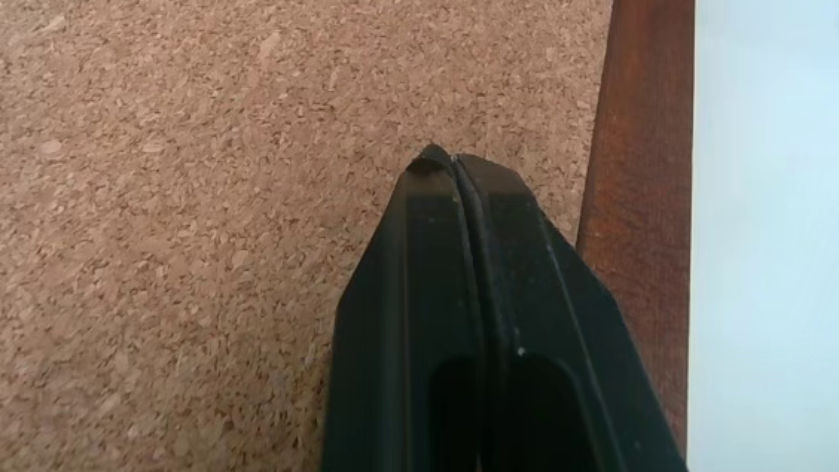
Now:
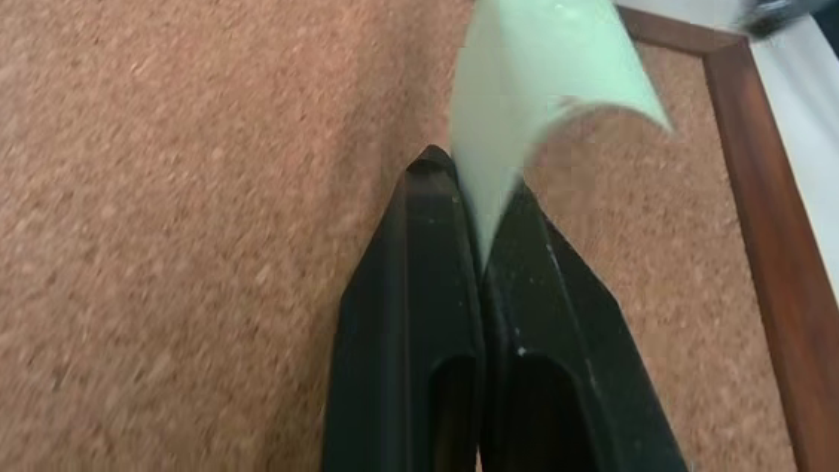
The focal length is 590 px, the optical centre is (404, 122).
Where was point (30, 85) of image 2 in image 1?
out of view
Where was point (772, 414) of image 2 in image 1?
[593, 66]
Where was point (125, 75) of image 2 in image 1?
out of view
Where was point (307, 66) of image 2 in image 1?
out of view
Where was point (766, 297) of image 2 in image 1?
out of view
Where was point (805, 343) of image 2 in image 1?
[648, 18]
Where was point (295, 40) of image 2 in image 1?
out of view
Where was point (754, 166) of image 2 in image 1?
out of view
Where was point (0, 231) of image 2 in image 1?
out of view
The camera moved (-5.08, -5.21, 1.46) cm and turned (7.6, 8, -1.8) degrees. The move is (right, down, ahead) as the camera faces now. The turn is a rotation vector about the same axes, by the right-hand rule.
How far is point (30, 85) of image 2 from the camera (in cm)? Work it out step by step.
Match in image 1: out of view, so can't triangulate
Estimated depth ≈ 14.9 cm
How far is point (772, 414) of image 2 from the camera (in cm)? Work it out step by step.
Match in image 1: (593, 66)
Lens distortion: small
Without the rotation = (593, 66) rotated by (-7.6, -8, 1.8) degrees = (505, 150)
Parallax in x = 505 - 772 = -267 px
Pixels from centre = 505 - 404 = 101 px
Depth = (focal length · move right - pixels from centre · move ahead) / parallax = (590 · (-5.08) - 101 · 1.46) / (-267) = (-2997.2 - 147.46) / (-267) = -3144.66 / (-267) = 11.8 cm
